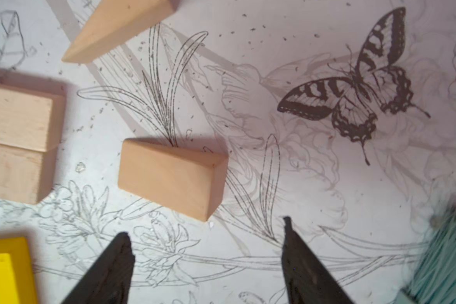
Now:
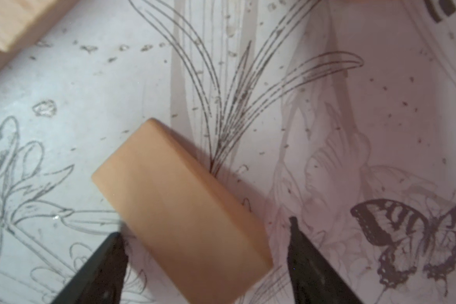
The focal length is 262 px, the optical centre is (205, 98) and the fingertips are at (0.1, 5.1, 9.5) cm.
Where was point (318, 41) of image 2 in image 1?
[174, 42]
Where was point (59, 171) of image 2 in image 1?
[103, 193]
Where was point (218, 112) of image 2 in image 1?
[153, 113]
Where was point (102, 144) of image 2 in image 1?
[112, 167]
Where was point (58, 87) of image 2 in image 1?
[79, 154]
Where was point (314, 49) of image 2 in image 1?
[175, 48]
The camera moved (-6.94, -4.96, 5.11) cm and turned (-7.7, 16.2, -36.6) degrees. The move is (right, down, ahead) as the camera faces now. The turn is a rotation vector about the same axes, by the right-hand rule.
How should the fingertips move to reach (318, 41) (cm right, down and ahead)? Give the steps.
Match in image 1: (174, 42)
Lens distortion: small
Corrected for the turn = (174, 42) rotated by (7.7, -16.2, 36.6) degrees = (153, -31)
Parallax in x = 153 - 318 = -165 px
Pixels from centre = 153 - 205 = -52 px
Depth = (focal length * move right - pixels from centre * move ahead) / parallax = (262 * (-6.94) - (-52) * 5.11) / (-165) = (-1818.28 - (-265.72)) / (-165) = -1552.56 / (-165) = 9.4 cm
Right of the camera: about 4.1 cm
Down from the camera: about -1.9 cm
Offset = (right, down, depth) - fingertips = (4.1, -1.9, 9.4) - (0.1, 5.1, 9.5) = (4.0, -7.0, -0.1) cm
Is that point where the fingertips would close? no
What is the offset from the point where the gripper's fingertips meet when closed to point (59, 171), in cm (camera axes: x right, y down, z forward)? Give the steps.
Match in image 1: (103, 193)
Lens distortion: small
Corrected for the turn = (103, 193) rotated by (7.7, -16.2, 36.6) degrees = (-22, 54)
Parallax in y = 54 - 171 = -117 px
Pixels from centre = 54 - 98 = -44 px
Depth = (focal length * move down - pixels from centre * move ahead) / parallax = (262 * (-4.96) - (-44) * 5.11) / (-117) = (-1299.52 - (-224.84)) / (-117) = -1074.68 / (-117) = 9.2 cm
Right of the camera: about -5.2 cm
Down from the camera: about 2.4 cm
Offset = (right, down, depth) - fingertips = (-5.2, 2.4, 9.2) - (0.1, 5.1, 9.5) = (-5.3, -2.7, -0.3) cm
Is that point where the fingertips would close? no
